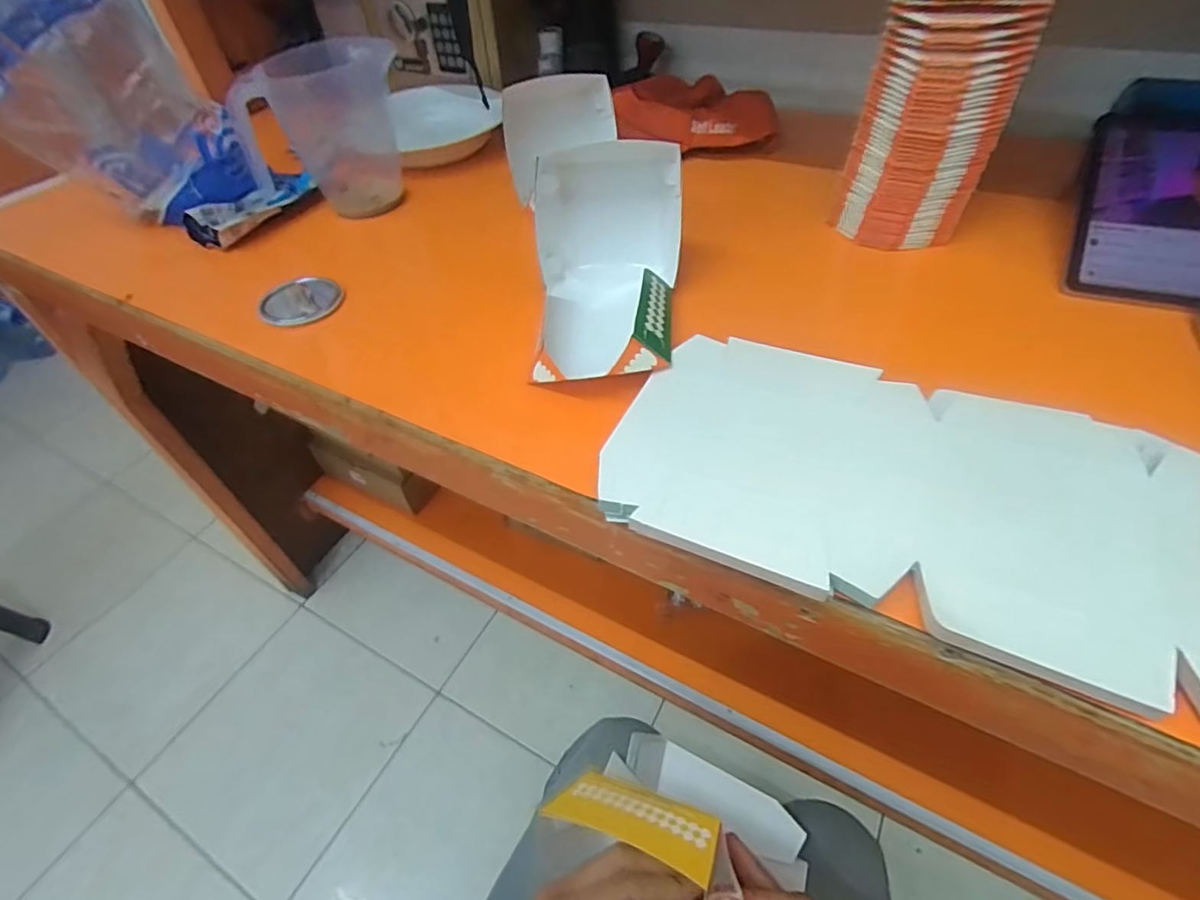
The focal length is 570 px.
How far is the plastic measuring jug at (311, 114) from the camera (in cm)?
60.1
